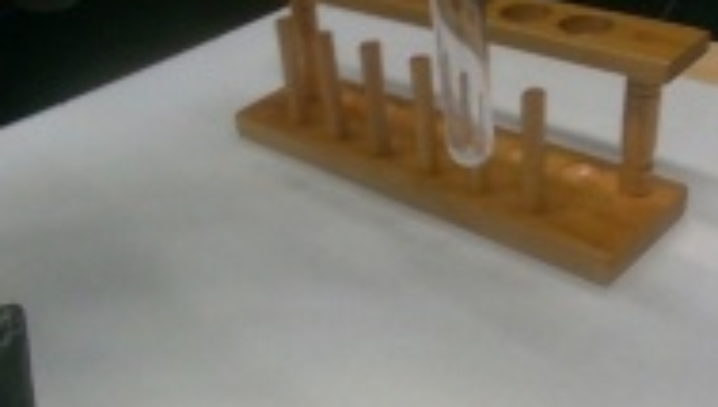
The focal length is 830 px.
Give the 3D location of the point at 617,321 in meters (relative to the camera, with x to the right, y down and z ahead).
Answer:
(0.101, 0.047, 0.322)

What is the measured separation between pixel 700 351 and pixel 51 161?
36.9 cm

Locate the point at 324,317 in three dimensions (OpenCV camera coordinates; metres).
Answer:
(-0.014, 0.048, 0.344)

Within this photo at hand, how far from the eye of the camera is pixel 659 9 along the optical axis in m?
1.605

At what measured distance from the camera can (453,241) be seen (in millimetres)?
379

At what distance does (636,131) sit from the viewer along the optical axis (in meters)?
0.350

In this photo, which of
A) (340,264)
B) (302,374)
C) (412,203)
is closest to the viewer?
(302,374)

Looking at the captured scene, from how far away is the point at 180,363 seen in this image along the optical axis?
0.329m

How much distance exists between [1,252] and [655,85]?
31.5cm

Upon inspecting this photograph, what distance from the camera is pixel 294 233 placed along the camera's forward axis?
0.397 metres

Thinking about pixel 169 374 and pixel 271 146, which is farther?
pixel 271 146

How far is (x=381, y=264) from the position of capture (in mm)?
370

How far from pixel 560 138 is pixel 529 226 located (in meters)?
0.104

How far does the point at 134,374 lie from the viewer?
1.069ft

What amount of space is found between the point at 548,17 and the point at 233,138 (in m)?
0.201

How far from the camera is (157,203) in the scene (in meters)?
0.436

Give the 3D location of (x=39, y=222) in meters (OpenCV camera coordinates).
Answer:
(-0.167, 0.010, 0.431)

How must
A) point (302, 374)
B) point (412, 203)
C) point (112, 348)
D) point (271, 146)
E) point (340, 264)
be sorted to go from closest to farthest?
point (302, 374) < point (112, 348) < point (340, 264) < point (412, 203) < point (271, 146)

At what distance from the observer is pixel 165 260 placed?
0.390 metres

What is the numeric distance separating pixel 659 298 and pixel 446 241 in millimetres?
96

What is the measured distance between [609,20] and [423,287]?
0.134 meters
